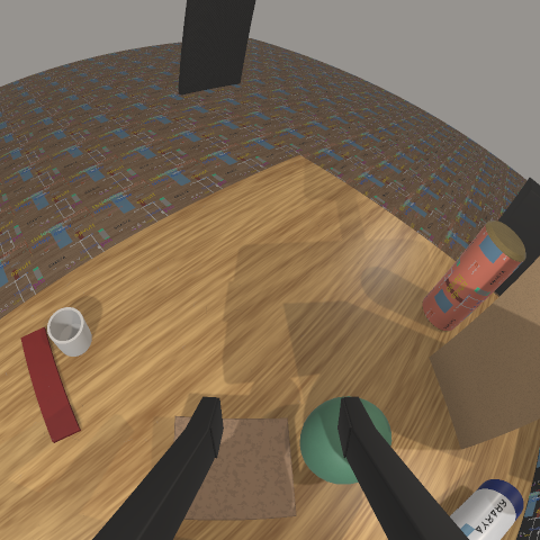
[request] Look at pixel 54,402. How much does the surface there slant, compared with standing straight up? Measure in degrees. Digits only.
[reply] 90
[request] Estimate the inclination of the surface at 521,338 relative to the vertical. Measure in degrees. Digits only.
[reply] 0
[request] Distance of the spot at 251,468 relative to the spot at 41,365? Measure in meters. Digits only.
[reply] 0.19
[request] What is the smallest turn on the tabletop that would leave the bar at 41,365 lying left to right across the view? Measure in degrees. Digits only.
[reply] 54
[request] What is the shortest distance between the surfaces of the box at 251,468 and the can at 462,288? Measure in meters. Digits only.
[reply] 0.21
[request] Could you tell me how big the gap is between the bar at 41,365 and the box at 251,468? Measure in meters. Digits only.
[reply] 0.08
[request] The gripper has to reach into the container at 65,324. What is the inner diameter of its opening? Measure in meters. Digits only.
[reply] 0.03
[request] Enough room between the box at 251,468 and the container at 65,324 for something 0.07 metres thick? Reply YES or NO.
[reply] YES.
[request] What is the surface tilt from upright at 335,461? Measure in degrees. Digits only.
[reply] 41
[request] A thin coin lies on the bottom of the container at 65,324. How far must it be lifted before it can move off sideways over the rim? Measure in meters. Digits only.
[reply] 0.02
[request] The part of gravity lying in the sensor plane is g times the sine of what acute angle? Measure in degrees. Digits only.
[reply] 41
